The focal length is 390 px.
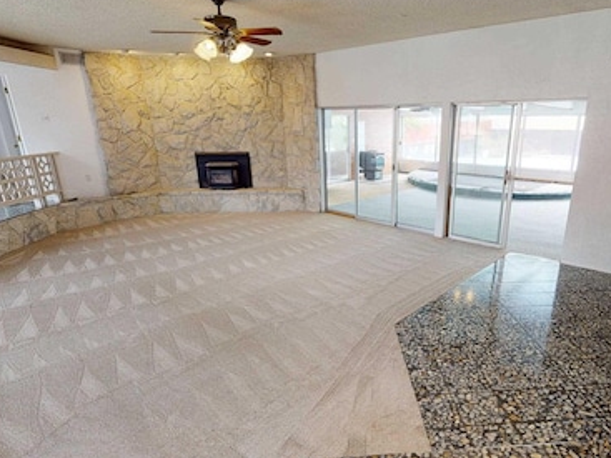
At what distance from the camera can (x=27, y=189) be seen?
633 centimetres

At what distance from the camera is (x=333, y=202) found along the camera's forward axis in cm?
728

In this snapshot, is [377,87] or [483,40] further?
[377,87]

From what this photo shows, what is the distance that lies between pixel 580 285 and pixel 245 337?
3.20 m

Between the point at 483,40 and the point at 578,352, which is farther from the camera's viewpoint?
the point at 483,40

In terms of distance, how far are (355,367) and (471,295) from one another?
1.52 meters

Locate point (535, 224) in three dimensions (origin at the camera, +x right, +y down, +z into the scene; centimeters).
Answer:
(368, -8, 570)

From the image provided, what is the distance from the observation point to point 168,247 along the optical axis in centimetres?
547

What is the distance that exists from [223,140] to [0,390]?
5.39m

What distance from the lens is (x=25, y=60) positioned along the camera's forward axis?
19.6 ft

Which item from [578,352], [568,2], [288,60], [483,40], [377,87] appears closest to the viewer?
[578,352]

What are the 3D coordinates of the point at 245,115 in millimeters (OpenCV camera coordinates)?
(-966, -1971, 7220)

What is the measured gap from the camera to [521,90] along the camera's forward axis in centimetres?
411

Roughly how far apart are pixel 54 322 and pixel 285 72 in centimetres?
497

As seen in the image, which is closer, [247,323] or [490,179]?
[247,323]

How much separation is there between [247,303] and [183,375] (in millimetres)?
1049

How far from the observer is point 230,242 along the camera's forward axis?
18.5ft

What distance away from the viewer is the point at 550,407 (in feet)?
6.33

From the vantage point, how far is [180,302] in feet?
12.4

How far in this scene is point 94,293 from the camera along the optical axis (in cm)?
408

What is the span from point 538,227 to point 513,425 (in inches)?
181

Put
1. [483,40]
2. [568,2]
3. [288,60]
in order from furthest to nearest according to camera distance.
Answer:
[288,60] → [483,40] → [568,2]

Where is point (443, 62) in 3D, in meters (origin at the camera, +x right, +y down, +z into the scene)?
(1.77, -2.08, 4.77)
